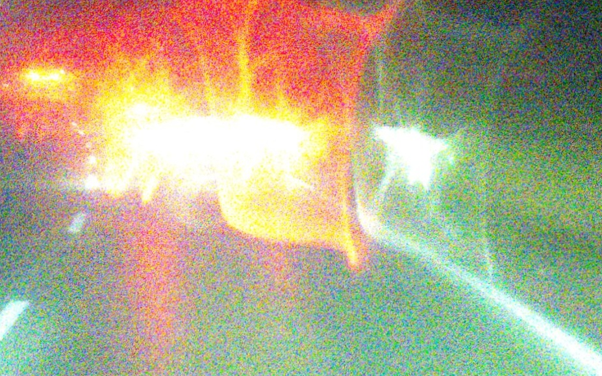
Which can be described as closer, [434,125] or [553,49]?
[434,125]

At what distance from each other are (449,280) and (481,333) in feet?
14.7

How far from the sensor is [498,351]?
13.6 m

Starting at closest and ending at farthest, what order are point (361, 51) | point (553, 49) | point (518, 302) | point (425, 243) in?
point (518, 302), point (425, 243), point (553, 49), point (361, 51)

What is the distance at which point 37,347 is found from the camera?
45.5 ft

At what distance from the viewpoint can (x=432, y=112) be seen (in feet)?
99.2

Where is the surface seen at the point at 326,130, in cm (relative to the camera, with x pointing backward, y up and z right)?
(-2790, 71, 32)

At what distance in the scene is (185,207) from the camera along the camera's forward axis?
27809 mm

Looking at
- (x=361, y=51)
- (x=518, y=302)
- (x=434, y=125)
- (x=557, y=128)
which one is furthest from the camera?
(x=361, y=51)

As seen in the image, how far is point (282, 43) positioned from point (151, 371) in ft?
52.0

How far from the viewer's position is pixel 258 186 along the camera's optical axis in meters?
27.9

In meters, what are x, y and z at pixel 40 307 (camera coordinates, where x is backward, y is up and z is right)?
(-16.00, -0.85, -1.87)

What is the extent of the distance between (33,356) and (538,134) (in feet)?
79.0

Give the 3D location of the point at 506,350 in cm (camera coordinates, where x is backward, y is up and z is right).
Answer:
(-1355, -98, 125)

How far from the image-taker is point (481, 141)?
37.2 m

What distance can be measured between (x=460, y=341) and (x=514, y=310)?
212 cm

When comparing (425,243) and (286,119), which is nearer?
(425,243)

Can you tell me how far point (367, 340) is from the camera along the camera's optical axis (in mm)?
14255

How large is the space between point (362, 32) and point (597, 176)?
36.1 m

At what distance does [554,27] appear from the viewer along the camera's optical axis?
4212 cm

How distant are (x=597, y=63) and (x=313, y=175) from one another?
44.9 ft

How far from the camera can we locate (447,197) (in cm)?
3017

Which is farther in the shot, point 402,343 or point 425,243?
point 425,243
